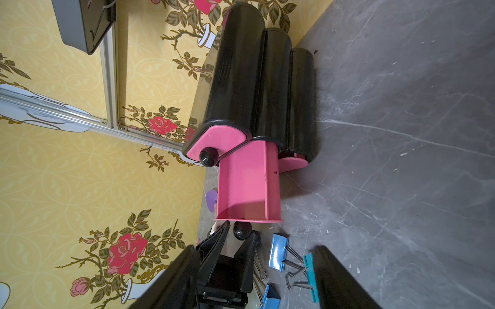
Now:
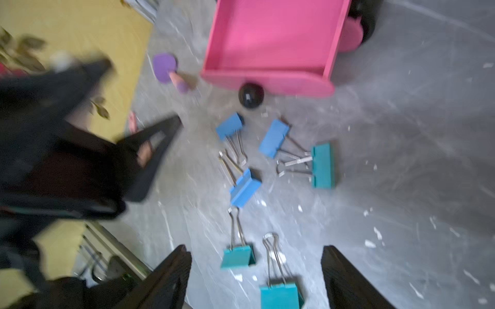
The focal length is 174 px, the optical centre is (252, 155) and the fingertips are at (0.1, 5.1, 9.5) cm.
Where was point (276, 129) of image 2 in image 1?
[277, 243]
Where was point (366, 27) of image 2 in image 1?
[304, 154]
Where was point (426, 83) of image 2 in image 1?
[367, 179]
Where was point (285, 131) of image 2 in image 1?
[284, 243]
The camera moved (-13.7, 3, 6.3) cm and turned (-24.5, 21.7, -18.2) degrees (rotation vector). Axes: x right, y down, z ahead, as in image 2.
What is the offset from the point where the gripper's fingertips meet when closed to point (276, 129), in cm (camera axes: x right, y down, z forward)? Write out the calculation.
Same point in image 1: (277, 243)
Lens distortion: small
Without the rotation = (277, 243) rotated by (24.5, -21.7, 18.2) degrees = (195, 157)
Shift in x = 195 - 276 = -81 px
Pixels from centre = 195 - 252 = -57 px
Depth = (focal length * move right - pixels from centre * move ahead) / shift = (174 * (-13.7) - (-57) * 6.3) / (-81) = (-2383.8 - (-359.1)) / (-81) = -2024.7 / (-81) = 25.0 cm
Right of the camera ~ 3.4 cm
Down from the camera ~ -3.4 cm
Offset = (right, down, depth) - fingertips = (3.4, -3.4, 25.0) - (0.1, 5.1, 9.5) = (3.3, -8.5, 15.5) cm
Is that point where the fingertips would close? no
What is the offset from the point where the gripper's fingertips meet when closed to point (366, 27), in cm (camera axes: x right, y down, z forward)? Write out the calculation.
Same point in image 1: (304, 154)
Lens distortion: small
Without the rotation = (304, 154) rotated by (24.5, -21.7, 18.2) degrees = (248, 84)
Shift in x = 248 - 366 = -118 px
Pixels from centre = 248 - 252 = -4 px
Depth = (focal length * move right - pixels from centre * move ahead) / shift = (174 * (-13.7) - (-4) * 6.3) / (-118) = (-2383.8 - (-25.2)) / (-118) = -2358.6 / (-118) = 20.0 cm
Right of the camera ~ 13.1 cm
Down from the camera ~ -13.7 cm
Offset = (right, down, depth) - fingertips = (13.1, -13.7, 20.0) - (0.1, 5.1, 9.5) = (13.0, -18.8, 10.5) cm
Is that point where the fingertips would close? no
